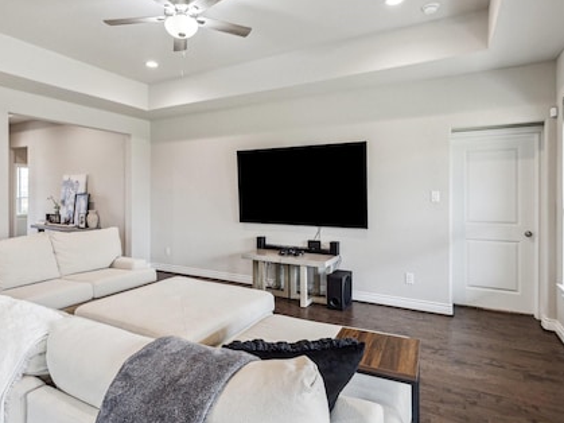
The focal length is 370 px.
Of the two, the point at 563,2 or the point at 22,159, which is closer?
the point at 563,2

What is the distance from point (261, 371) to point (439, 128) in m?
3.74

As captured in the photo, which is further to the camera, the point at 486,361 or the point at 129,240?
the point at 129,240

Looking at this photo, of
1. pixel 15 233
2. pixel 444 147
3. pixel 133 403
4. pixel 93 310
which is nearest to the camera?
pixel 133 403

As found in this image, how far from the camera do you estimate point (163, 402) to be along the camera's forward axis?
0.86 meters

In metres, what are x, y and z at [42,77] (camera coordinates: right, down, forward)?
(-2.61, -1.45, 3.73)

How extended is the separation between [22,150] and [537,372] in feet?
29.1

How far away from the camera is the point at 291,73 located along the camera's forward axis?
4.09 m

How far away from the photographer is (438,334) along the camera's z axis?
355cm

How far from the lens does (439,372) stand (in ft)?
9.32

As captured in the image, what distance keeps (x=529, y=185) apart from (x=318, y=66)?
7.99ft

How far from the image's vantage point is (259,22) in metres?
3.30

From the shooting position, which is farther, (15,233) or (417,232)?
(15,233)

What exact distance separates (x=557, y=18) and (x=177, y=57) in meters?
3.45

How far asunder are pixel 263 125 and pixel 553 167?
122 inches

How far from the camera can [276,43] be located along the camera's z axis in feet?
12.5

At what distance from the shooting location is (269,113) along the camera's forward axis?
4.83 m

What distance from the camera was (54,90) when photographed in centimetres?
402

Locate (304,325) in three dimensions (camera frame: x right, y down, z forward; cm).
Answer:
(13, 69, 236)

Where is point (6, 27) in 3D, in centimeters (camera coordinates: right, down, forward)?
(-261, -173, 318)

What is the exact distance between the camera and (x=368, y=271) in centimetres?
441

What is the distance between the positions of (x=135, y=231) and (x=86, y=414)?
16.4ft

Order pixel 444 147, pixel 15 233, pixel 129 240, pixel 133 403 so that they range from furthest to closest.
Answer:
pixel 15 233, pixel 129 240, pixel 444 147, pixel 133 403
